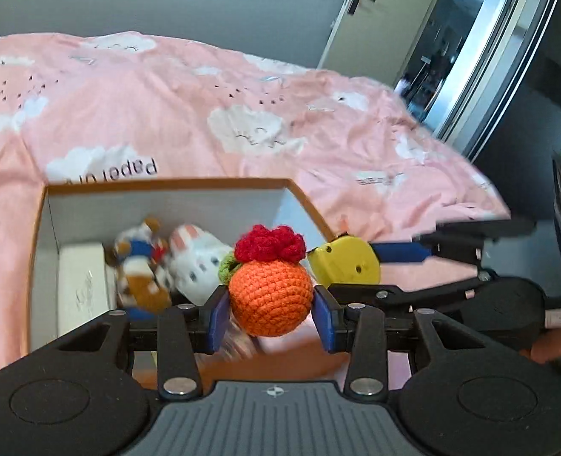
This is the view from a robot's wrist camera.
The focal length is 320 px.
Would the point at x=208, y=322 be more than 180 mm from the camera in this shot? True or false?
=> False
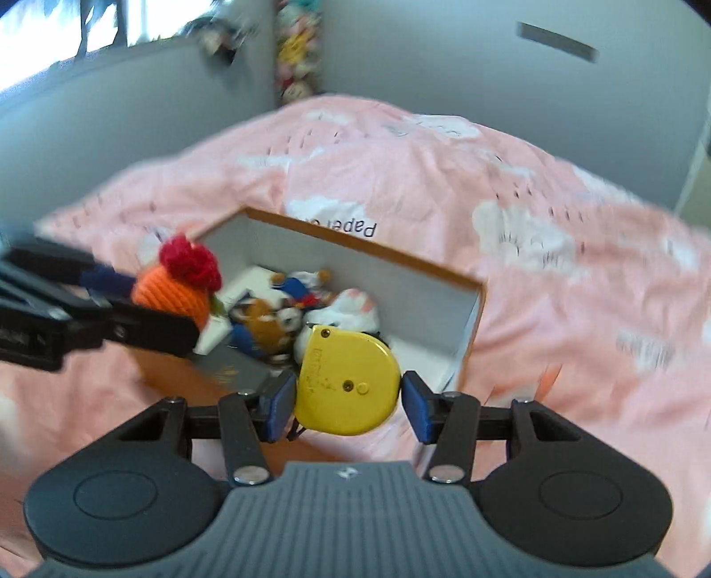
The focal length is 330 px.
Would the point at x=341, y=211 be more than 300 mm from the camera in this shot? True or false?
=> True
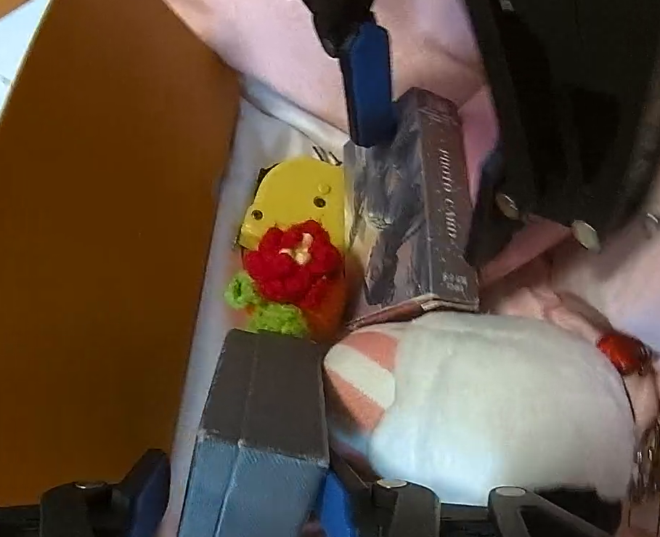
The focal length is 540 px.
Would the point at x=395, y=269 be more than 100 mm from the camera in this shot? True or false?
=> True
